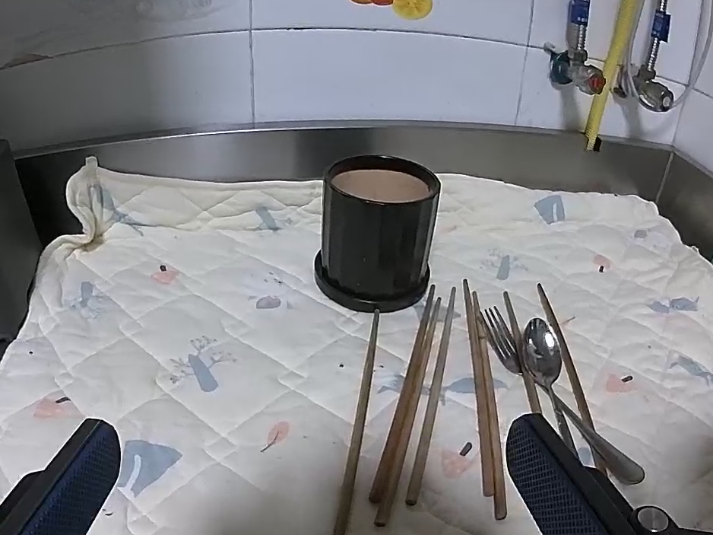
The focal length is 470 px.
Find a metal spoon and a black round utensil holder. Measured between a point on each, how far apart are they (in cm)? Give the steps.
Metal spoon: pixel (544, 360), depth ≈ 34.2 cm
Black round utensil holder: pixel (375, 226), depth ≈ 37.6 cm
Difference in the image plane ≈ 17.4 cm
Depth difference = 37.6 - 34.2 = 3.4 cm
Total distance = √(difference in the image plane² + depth difference²) = √(17.4² + 3.4²) = 17.7 cm
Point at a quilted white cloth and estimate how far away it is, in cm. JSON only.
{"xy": [181, 323], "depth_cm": 40.6}
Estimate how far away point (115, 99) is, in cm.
46.3
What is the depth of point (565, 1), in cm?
43.9
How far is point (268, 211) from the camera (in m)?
0.53
